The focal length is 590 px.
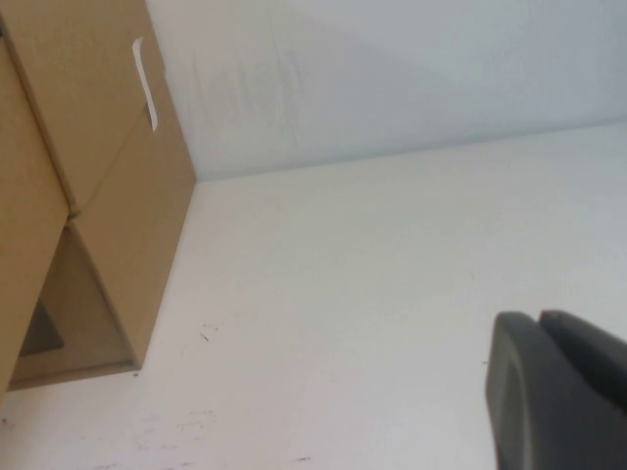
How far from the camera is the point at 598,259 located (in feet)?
1.658

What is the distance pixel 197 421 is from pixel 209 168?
423 millimetres

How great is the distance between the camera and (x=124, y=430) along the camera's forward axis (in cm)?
43.7

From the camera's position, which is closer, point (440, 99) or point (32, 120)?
point (32, 120)

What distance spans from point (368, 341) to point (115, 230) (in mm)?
223

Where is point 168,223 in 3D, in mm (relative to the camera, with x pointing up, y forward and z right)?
(19, 627, -146)

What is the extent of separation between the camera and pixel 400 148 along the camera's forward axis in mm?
758

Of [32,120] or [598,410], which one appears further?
[32,120]

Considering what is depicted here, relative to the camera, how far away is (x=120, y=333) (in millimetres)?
472

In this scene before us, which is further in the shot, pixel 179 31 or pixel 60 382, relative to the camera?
pixel 179 31

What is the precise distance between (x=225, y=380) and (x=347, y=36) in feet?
1.387

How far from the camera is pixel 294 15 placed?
26.40 inches

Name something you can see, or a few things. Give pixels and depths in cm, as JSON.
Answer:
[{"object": "white wall", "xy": [391, 69], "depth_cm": 70.2}, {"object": "white label strip", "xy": [145, 82], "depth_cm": 61.2}, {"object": "box", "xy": [109, 117], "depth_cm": 50.1}]

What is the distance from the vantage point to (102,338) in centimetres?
47.4

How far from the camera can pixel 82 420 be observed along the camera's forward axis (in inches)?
17.88

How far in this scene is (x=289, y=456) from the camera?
15.39 inches

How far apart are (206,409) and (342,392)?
10.2 cm

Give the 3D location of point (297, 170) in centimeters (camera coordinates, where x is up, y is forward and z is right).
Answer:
(9.2, 76.7, -1.1)
